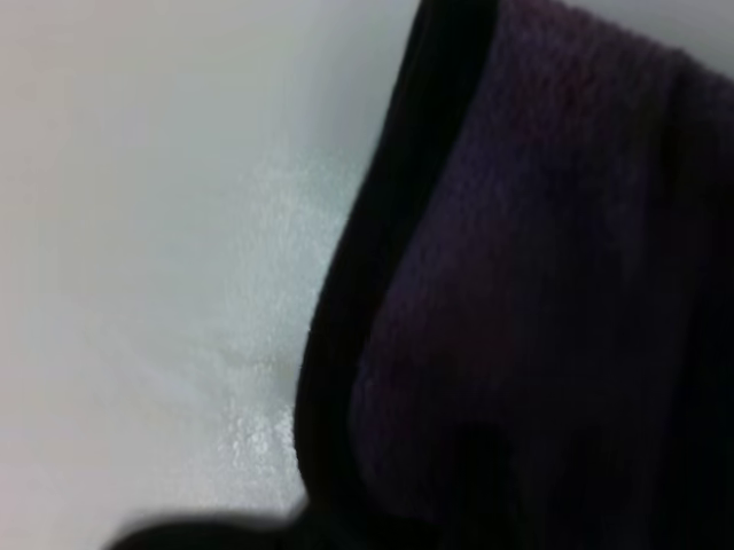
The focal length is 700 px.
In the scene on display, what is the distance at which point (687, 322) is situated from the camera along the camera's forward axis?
125 mm

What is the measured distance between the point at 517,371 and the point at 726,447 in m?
0.038

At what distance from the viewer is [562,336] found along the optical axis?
0.412 feet

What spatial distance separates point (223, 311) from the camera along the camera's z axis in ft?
0.456

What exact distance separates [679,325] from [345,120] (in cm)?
7.1

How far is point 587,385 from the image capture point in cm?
12.6

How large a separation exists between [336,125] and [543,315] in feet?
0.172

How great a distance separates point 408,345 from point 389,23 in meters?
0.060

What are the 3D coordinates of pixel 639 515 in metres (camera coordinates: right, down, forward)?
(0.051, 0.043, 0.128)

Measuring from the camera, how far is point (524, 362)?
126 millimetres

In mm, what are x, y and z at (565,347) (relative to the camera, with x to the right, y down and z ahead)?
(37, 12, 126)

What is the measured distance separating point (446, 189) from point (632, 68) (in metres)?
0.038

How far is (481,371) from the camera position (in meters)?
0.126

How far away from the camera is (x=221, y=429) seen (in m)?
0.142

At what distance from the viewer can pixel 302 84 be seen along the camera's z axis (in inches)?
5.25

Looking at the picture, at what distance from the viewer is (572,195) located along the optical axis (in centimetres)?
12.4

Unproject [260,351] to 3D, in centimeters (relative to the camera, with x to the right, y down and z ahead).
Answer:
(-2.0, 1.4, 14.0)

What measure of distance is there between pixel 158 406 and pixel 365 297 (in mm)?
49
